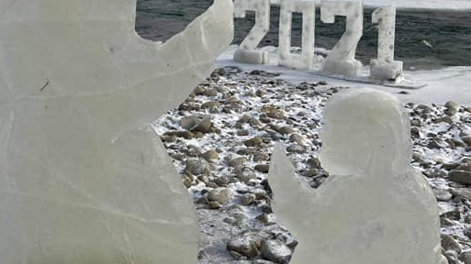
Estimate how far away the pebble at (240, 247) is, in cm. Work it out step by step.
Edge pixels: (226, 247), (258, 247)
True span ≈ 16.2 cm
Span in the image = 258 - 226 = 32 px
Focal length ≈ 690 px
Depth = focal length × true span / span in the image = 690 × 16.2 / 32 = 349.3 cm
